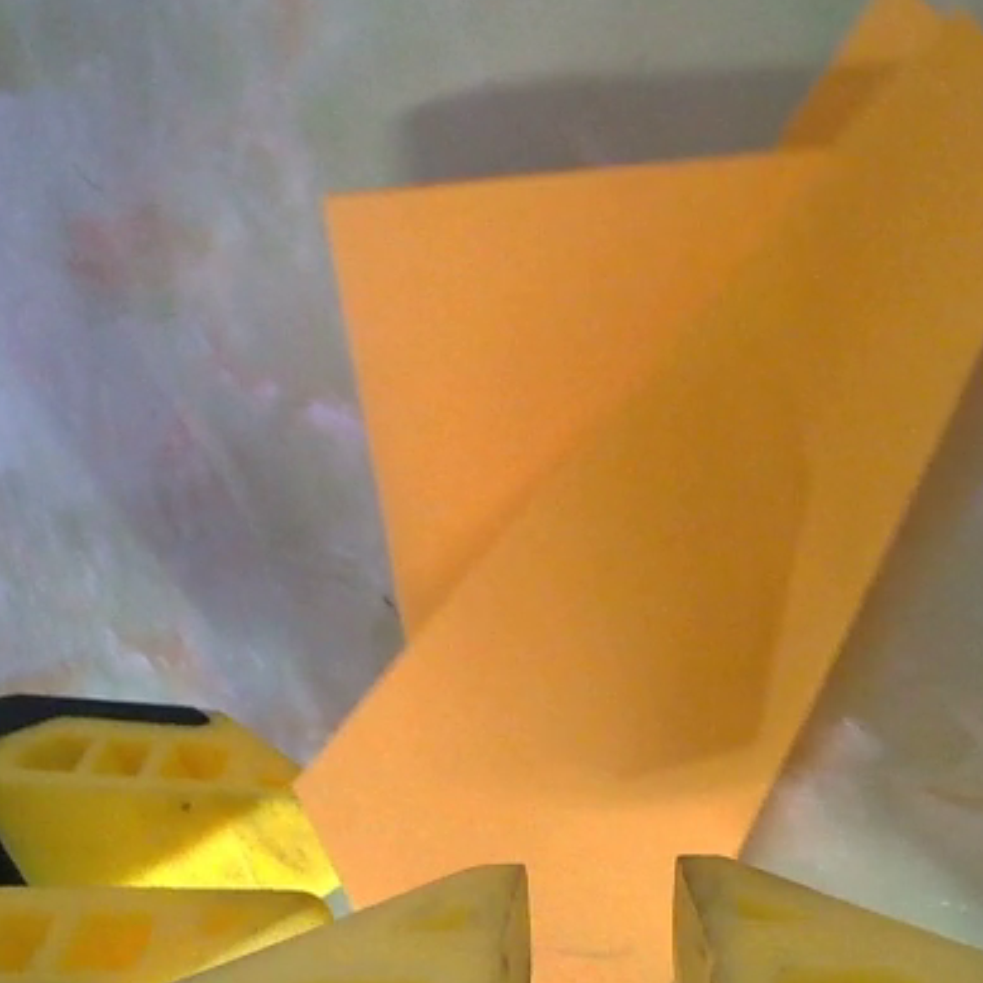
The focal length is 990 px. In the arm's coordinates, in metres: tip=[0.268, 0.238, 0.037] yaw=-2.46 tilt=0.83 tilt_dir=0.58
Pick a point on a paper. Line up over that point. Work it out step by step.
Paper: pixel (627, 572)
Going straight down, the gripper lands at: (759, 799)
Offset right in the image ≈ -0.015 m
Offset up in the image ≈ 0.024 m
Image right, in the arm's axes = (cos(yaw), sin(yaw)) = (cos(-2.46), sin(-2.46)) = (-0.777, -0.630)
Image up, in the arm's axes = (-sin(yaw), cos(yaw)) = (0.630, -0.777)
Move = offset right * image right + offset up * image up = -0.015 * (-0.777, -0.630) + 0.024 * (0.630, -0.777) = (0.027, -0.009) m
New position = tip + move = (0.268, 0.238) + (0.027, -0.009) = (0.295, 0.229) m
Length of the move = sqrt(0.027^2 + (-0.009)^2) = 0.028 m
Lined up before the move (within 0.02 m)? 0.028 >= 0.02, so no
